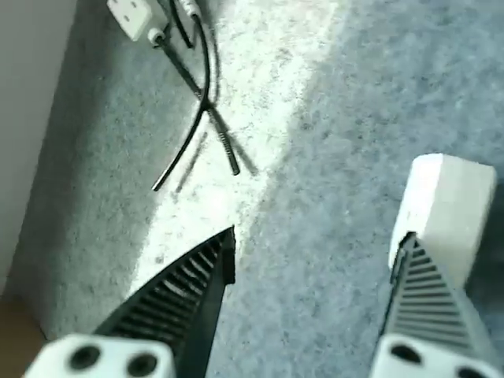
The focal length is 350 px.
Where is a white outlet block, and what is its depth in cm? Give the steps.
Position in the image: (138, 17)
Edge pixels: (117, 20), (167, 20)
Span in the image = 167 - 117 = 50 px
True span ≈ 3.9 cm
Distance = focal length * true span / span in the image = 350 * 3.9 / 50 = 27.3 cm
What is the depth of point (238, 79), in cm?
21.6
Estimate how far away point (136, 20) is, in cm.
25.3
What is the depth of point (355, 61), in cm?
17.1
